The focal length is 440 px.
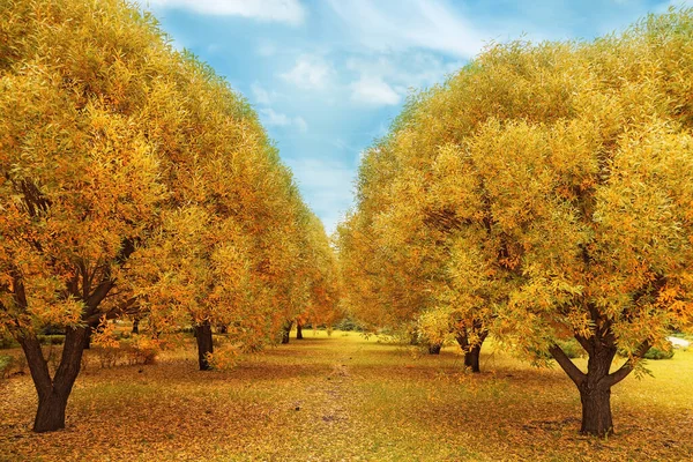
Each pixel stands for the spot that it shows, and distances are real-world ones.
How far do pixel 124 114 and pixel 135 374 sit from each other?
1912 cm

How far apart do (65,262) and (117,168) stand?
133 inches

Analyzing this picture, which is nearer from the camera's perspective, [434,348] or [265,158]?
[265,158]

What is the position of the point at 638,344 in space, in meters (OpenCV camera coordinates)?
(8.38, 3.27, 12.58)

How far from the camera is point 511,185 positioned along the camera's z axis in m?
14.5

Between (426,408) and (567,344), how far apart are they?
25864mm

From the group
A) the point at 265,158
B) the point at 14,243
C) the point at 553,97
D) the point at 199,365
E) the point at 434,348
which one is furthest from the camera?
the point at 434,348

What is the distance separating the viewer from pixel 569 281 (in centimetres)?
1327

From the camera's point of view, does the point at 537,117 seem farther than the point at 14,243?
Yes

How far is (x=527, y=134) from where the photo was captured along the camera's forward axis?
14719 mm

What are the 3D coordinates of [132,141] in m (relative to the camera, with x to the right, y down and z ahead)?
(-6.45, -2.70, 13.20)

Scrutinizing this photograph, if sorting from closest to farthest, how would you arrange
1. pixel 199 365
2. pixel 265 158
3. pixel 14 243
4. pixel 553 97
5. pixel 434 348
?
1. pixel 14 243
2. pixel 553 97
3. pixel 265 158
4. pixel 199 365
5. pixel 434 348

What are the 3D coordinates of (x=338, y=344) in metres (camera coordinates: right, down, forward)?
(-1.03, 15.55, 59.88)

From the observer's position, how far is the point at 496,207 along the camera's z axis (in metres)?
14.8

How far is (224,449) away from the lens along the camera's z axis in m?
13.9

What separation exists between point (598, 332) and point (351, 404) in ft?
37.1

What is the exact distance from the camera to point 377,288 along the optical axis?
32.6 meters

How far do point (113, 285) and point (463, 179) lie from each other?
1346 cm

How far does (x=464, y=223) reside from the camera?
17891 millimetres

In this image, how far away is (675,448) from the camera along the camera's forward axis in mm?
14672

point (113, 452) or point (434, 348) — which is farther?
point (434, 348)

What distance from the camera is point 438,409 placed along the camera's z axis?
20.0 metres

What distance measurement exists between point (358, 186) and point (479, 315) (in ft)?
84.2
